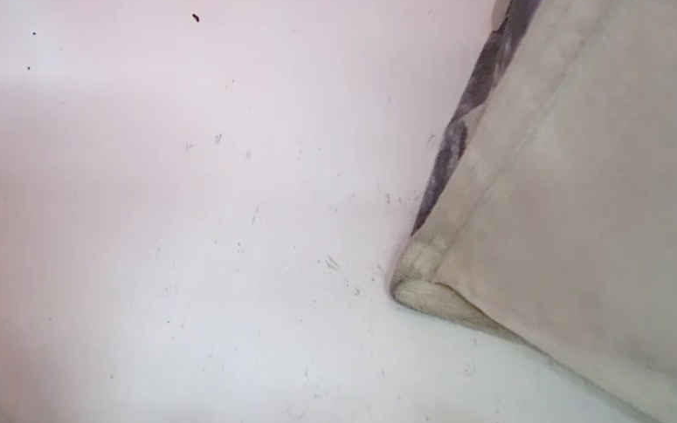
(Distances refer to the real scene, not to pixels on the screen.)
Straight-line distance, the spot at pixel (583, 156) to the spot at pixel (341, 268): 0.10 m.
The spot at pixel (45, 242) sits 0.22 m from the camera.
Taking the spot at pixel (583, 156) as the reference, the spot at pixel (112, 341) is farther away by 0.05 m.
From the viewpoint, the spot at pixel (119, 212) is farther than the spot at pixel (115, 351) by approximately 0.04 m.
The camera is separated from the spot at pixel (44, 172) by 0.25 m.
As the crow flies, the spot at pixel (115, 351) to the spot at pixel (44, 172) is 0.10 m.
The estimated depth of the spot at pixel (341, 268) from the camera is 0.22 m.
